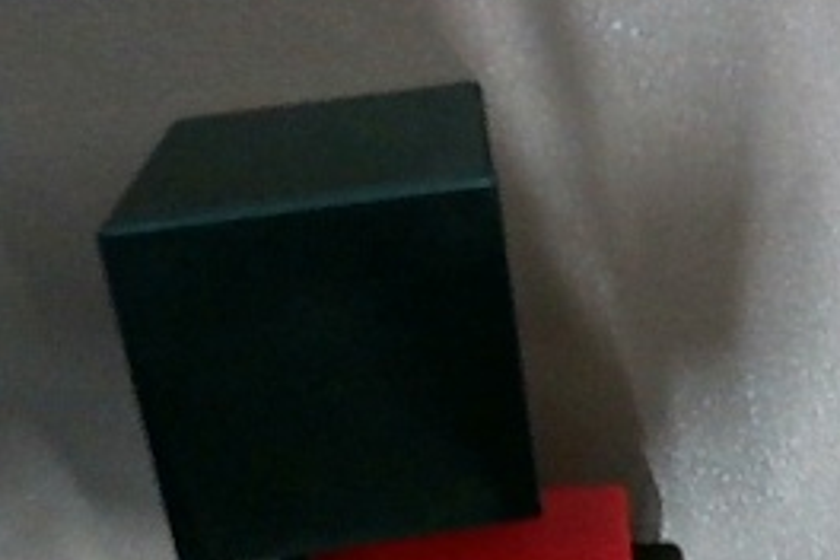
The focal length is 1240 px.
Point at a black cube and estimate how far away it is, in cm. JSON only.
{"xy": [307, 259], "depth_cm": 10.7}
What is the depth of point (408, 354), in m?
0.111
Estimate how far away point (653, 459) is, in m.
0.154
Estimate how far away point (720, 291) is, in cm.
14.7
